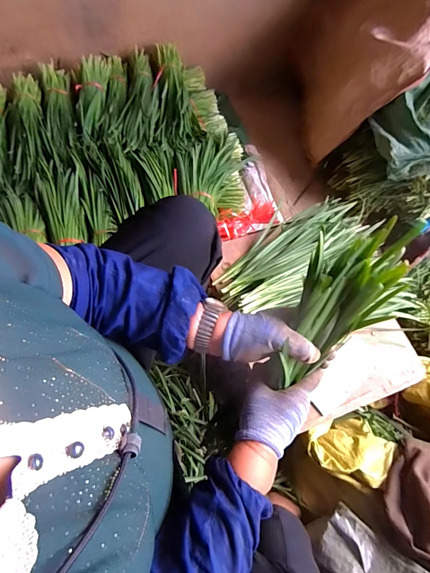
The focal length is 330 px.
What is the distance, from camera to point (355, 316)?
38.3 cm

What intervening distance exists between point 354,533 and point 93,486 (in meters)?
0.560

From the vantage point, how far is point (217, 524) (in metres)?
0.349

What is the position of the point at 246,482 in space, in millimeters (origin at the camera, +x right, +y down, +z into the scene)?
(36, 227, 368)

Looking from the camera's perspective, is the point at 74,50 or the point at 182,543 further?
the point at 74,50

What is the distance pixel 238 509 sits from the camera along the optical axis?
1.148ft

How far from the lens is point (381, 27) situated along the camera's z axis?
976mm

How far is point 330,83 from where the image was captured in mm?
1175

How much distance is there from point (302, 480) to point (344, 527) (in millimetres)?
124

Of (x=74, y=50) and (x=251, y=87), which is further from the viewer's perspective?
(x=251, y=87)

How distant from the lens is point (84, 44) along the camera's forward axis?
3.577 feet

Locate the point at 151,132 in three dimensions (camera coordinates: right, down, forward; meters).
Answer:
(-0.190, -0.454, 0.978)

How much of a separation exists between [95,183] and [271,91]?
0.889 m

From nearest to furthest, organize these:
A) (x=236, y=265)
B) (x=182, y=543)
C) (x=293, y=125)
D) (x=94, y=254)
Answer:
(x=182, y=543) → (x=94, y=254) → (x=236, y=265) → (x=293, y=125)

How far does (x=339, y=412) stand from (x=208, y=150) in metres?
0.790

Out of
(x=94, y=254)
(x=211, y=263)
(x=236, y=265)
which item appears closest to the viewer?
(x=94, y=254)

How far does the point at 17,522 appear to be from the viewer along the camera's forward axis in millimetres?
170

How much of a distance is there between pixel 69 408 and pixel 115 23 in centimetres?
125.2

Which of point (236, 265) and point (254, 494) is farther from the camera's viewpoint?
point (236, 265)

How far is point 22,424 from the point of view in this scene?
22.1cm

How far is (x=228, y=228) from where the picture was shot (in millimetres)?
796

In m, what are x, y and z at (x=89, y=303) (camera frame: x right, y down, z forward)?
(-0.150, 0.020, 0.383)

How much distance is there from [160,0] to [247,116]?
1.559 feet
